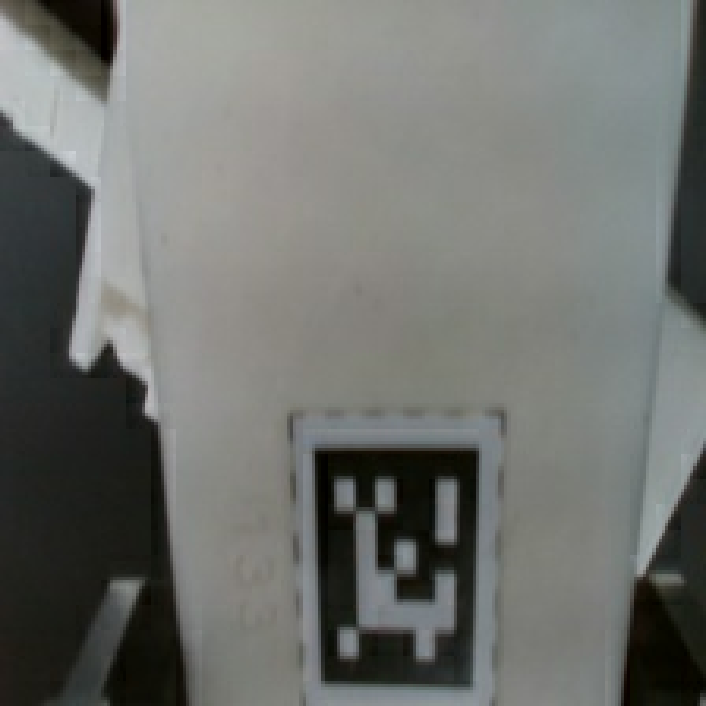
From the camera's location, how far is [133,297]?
0.101m

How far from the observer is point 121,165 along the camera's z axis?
0.097 meters

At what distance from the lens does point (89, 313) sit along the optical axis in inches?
3.99

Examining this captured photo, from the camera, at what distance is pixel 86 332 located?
102 millimetres

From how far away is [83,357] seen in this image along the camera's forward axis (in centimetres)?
10.3
